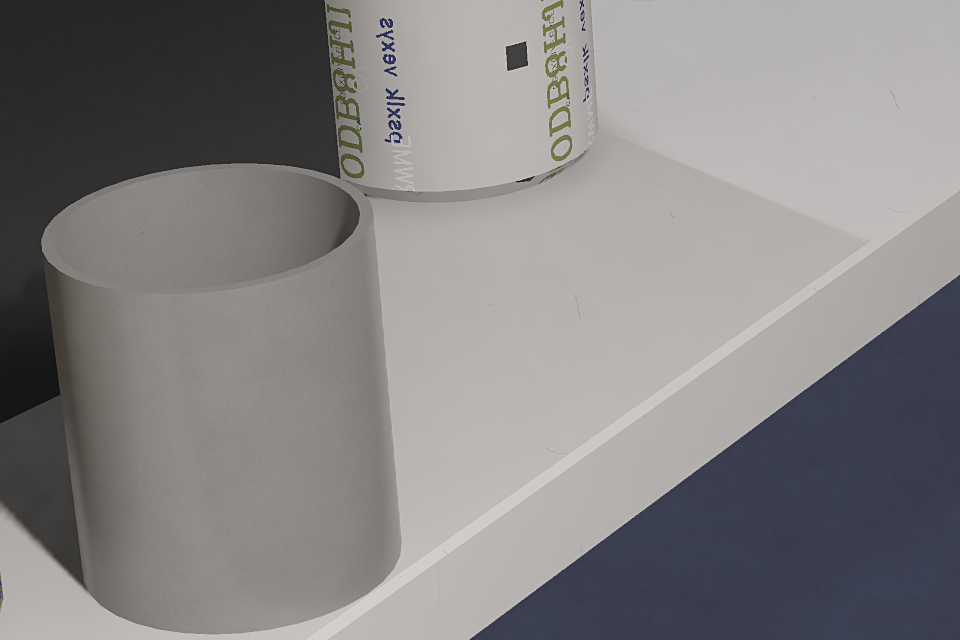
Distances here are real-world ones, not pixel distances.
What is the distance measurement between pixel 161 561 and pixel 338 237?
0.291 feet

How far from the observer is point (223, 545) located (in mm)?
856

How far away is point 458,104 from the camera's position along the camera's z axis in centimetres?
107.5

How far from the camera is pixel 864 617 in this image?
7.511 feet

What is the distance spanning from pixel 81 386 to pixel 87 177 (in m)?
0.135

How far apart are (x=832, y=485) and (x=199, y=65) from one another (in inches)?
58.79

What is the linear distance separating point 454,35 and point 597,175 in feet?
0.224

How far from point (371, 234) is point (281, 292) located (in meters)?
0.034

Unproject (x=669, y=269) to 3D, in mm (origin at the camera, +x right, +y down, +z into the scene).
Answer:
(52, -14, 1038)

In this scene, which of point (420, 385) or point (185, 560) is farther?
point (420, 385)

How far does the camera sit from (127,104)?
38.76 inches

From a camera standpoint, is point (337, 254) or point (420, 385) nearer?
point (337, 254)

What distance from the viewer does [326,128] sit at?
1.043 meters

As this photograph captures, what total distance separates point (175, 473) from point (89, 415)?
2.5 cm

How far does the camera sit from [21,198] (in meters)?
0.964

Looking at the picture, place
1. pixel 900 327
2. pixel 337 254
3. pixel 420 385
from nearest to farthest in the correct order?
pixel 337 254, pixel 420 385, pixel 900 327

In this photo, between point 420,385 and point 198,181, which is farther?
point 420,385

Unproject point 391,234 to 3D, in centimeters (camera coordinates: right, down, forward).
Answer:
(-2.5, -2.4, 107.5)

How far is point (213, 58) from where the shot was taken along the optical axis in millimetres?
1004

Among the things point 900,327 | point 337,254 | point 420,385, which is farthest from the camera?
point 900,327

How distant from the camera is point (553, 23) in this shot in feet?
3.542

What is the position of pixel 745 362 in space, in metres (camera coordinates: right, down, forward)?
(0.070, 0.011, 0.998)

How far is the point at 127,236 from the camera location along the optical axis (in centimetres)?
89.6
